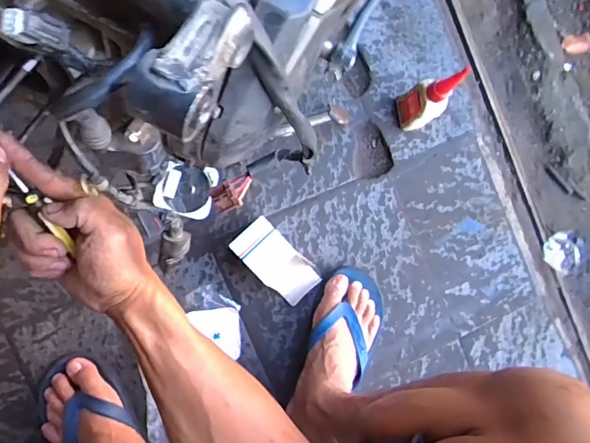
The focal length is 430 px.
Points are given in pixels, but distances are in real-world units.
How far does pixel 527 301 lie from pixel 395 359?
237 mm

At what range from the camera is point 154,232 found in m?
0.64

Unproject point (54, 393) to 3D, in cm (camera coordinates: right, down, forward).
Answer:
(-31.6, 22.7, 60.0)

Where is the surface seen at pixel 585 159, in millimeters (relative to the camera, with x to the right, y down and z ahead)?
(509, -110, 722)

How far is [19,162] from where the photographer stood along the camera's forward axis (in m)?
0.33

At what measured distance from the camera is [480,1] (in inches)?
29.12

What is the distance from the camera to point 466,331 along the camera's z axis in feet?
2.20

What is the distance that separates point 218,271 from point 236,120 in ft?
1.23

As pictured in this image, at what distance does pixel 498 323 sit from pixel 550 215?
0.21m

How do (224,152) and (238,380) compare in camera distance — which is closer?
(224,152)

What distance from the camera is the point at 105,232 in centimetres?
34.2

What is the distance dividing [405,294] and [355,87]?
1.089 feet

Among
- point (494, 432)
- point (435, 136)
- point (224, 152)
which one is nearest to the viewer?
point (494, 432)

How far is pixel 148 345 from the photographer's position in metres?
0.38

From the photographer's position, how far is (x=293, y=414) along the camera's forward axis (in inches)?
23.30

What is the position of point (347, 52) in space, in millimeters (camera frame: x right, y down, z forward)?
(45, -145, 370)

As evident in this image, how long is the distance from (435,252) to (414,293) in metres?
0.07

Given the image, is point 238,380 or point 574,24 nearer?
point 238,380

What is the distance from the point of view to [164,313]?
14.89 inches

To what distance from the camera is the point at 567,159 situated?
72.1cm

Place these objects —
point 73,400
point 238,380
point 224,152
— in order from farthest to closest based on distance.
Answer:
point 73,400, point 238,380, point 224,152

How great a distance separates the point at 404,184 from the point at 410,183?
0.01 meters

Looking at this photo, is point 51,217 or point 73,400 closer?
point 51,217
